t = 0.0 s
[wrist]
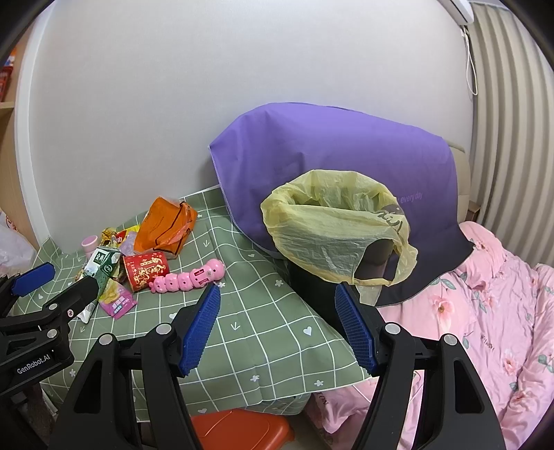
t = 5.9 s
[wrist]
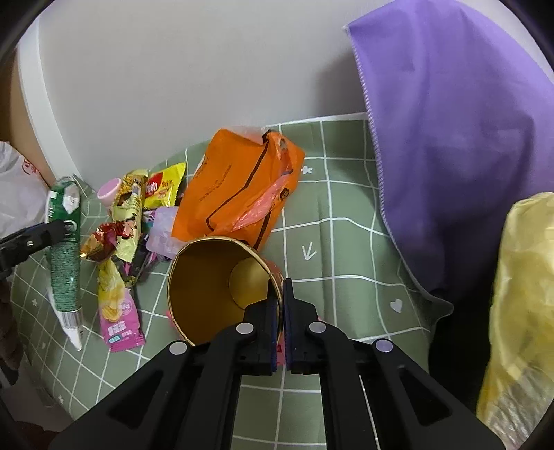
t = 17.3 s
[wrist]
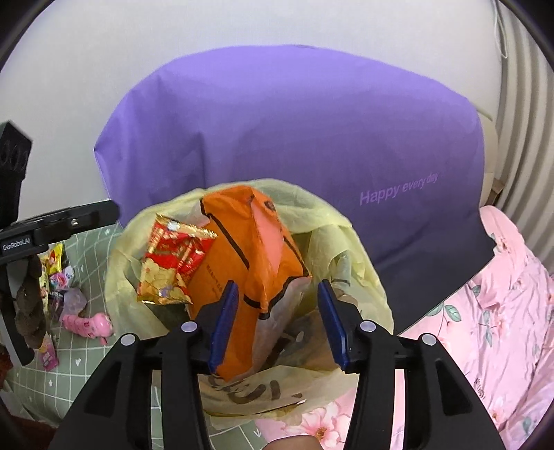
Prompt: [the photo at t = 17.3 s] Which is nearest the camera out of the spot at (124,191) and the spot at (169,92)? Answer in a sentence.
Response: Between the spot at (124,191) and the spot at (169,92), the one more in the foreground is the spot at (169,92).

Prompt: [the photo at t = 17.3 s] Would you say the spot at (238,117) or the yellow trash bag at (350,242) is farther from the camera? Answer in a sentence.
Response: Of the spot at (238,117) and the yellow trash bag at (350,242), the more remote from the camera is the spot at (238,117).

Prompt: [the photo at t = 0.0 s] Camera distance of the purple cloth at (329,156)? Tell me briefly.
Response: The depth of the purple cloth at (329,156) is 18.2 inches.

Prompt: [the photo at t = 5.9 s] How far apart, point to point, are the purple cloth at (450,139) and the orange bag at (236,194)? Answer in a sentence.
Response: The purple cloth at (450,139) and the orange bag at (236,194) sit about 9.0 inches from each other.

